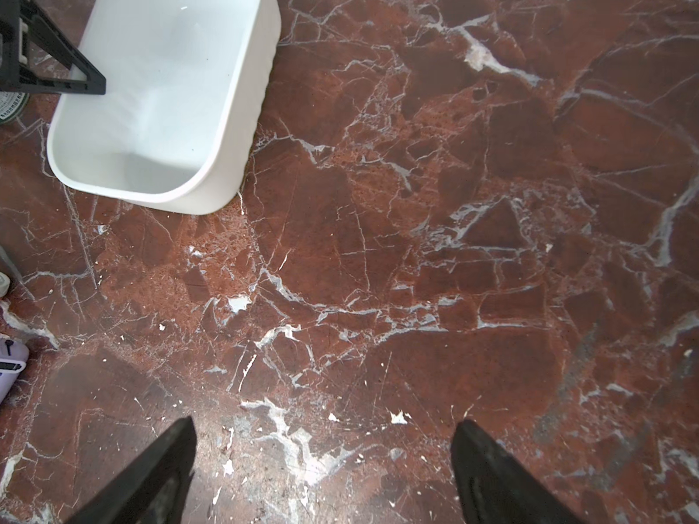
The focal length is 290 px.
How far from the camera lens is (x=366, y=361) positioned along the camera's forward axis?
0.237 m

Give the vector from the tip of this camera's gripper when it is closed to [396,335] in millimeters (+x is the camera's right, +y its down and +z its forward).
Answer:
(45, 3, 145)

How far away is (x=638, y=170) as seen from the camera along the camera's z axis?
9.70 inches

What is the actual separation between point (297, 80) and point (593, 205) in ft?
0.896

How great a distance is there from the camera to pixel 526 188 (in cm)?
25.2

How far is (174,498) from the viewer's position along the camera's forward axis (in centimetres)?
7.8

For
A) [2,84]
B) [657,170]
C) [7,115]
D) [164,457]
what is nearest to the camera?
[164,457]

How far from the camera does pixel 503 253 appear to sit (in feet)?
0.801

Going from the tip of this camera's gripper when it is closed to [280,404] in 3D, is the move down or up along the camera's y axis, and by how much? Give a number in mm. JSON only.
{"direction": "down", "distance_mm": 57}

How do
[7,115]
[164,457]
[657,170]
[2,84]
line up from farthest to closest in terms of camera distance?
[7,115]
[657,170]
[2,84]
[164,457]

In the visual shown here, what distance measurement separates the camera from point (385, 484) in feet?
0.725

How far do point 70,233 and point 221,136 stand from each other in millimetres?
223

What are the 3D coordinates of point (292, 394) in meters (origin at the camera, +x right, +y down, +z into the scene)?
(-0.048, 0.100, 0.237)

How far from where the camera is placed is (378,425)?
22.8 cm

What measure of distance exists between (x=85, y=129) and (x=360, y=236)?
270 mm

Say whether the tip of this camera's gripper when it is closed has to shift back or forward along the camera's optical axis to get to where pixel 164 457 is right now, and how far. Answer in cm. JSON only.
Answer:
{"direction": "back", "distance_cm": 2.2}

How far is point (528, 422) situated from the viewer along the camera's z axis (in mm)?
222

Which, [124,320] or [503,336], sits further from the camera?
[124,320]

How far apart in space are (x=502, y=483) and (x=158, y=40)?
17.20 inches

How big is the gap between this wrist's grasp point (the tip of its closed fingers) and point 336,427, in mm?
153

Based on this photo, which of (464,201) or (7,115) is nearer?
(464,201)

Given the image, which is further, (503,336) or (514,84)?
(514,84)

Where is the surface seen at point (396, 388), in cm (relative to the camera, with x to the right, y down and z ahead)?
(3.5, 9.1, 23.2)

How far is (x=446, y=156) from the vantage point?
0.262 meters

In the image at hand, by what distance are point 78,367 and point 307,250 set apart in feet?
0.804

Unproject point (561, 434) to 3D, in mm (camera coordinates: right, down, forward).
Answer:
(144, 111, 219)

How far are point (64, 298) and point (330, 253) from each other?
10.84 inches
